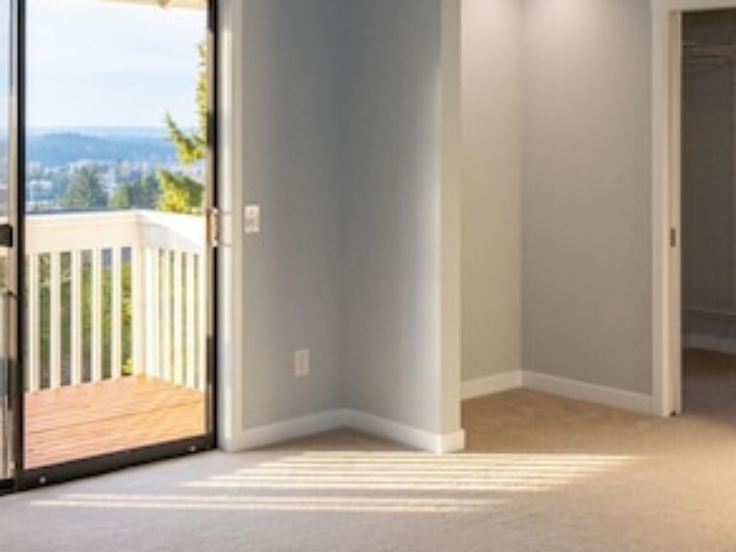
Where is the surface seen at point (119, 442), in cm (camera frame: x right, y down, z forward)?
(-107, 72, 536)

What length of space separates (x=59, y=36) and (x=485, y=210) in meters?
2.57

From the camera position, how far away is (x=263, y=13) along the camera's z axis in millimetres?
5449

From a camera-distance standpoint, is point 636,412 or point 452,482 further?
point 636,412

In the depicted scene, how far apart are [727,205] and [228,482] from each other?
4557mm

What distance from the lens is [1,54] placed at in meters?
4.74

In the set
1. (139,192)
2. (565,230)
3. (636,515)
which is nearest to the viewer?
(636,515)

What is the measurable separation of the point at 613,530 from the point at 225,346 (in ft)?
6.56

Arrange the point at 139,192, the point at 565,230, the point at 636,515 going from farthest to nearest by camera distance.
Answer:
1. the point at 565,230
2. the point at 139,192
3. the point at 636,515

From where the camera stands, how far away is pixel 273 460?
535cm

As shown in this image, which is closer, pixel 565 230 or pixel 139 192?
pixel 139 192

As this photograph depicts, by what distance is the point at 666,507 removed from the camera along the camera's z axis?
4583mm

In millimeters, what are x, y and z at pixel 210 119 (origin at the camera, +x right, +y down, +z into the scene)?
(-700, -698, 5465)

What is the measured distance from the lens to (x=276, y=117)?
5.54 m

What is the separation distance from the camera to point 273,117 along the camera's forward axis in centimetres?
553

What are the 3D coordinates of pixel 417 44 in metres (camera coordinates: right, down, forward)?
(0.22, -1.03, 5.38)

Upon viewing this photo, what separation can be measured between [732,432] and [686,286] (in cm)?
277

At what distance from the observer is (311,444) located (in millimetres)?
5594

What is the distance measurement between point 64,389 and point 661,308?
114 inches

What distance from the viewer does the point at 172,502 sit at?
15.5ft

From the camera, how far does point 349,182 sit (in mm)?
5805

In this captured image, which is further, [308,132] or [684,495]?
[308,132]

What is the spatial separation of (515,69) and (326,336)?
1.92m
